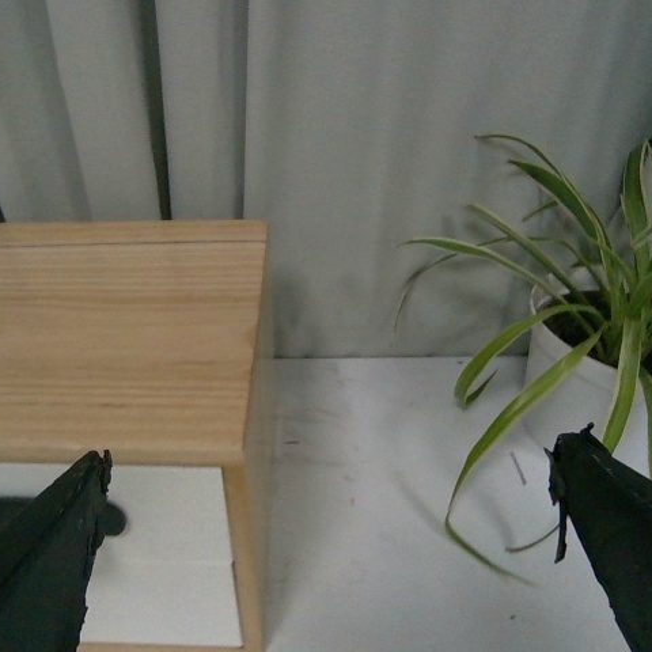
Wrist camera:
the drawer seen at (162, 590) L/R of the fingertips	left
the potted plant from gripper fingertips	45 centimetres
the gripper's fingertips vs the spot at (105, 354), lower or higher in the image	lower
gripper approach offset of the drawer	12 centimetres
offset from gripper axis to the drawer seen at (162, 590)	7 centimetres to the left / 22 centimetres down
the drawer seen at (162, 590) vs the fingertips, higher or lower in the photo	lower
